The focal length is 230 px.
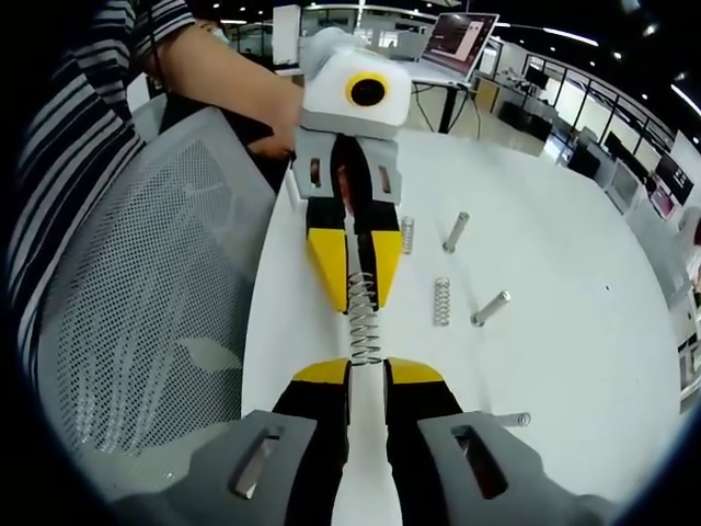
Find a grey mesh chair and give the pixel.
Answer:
(144, 275)

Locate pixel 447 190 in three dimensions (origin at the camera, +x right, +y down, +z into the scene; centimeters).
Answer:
(14.5, -11.6, 35.7)

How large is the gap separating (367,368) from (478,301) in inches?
5.55

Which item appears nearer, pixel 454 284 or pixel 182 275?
pixel 182 275

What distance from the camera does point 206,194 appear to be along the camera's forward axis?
21.1 centimetres

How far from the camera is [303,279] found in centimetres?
23.9

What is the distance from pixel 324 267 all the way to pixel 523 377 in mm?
230

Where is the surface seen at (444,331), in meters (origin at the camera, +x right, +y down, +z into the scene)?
(0.082, 0.071, 0.211)

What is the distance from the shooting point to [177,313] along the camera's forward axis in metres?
0.160

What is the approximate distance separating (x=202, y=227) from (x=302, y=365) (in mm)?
174

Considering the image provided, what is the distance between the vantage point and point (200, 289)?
7.55 inches

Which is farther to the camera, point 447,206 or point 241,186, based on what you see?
point 447,206

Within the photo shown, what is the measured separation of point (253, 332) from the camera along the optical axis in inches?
7.84

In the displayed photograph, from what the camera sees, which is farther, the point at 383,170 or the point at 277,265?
the point at 277,265

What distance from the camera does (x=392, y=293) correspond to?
23.5 cm

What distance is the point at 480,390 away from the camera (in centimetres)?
17.2

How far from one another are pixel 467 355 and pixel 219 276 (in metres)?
0.268

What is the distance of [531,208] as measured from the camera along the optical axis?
357 mm
